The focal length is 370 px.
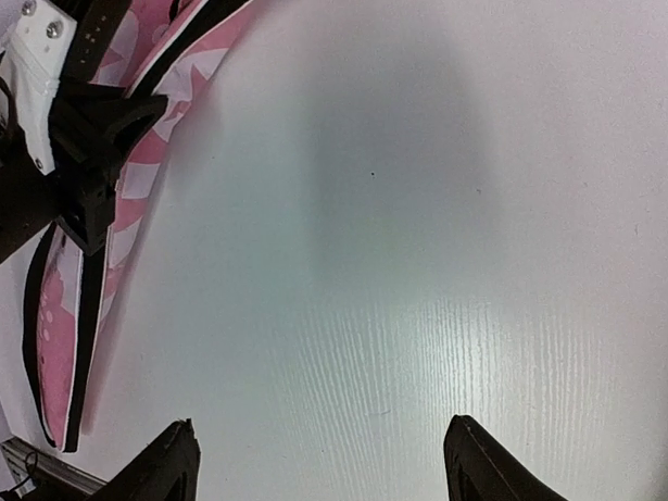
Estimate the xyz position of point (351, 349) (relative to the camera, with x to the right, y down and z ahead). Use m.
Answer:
(0.012, 0.067, 0.249)

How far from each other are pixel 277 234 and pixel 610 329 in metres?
0.238

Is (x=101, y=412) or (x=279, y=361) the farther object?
(x=101, y=412)

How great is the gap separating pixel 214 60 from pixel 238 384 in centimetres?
25.0

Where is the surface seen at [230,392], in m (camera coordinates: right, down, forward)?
(-0.084, 0.117, 0.284)

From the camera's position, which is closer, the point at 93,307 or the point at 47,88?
the point at 47,88

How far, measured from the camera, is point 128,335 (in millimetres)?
315

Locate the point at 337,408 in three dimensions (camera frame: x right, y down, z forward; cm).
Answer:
(0.3, 11.5, 25.7)

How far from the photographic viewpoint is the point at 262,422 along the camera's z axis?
0.911 feet

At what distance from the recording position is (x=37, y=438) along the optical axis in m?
0.430

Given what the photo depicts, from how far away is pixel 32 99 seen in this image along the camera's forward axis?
0.108m

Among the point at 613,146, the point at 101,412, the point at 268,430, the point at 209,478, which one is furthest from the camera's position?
the point at 101,412

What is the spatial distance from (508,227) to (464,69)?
0.104m

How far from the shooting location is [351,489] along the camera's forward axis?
0.854ft

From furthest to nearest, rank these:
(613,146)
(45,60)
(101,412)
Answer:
(101,412), (613,146), (45,60)

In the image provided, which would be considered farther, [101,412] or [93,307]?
[101,412]

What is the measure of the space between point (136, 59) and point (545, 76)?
27.6cm

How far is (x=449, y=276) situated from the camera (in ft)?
0.740

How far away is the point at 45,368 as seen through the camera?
301 mm

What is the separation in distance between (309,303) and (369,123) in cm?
12.7

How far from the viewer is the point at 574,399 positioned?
0.205 metres

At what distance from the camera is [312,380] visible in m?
0.260

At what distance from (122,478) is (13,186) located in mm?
146
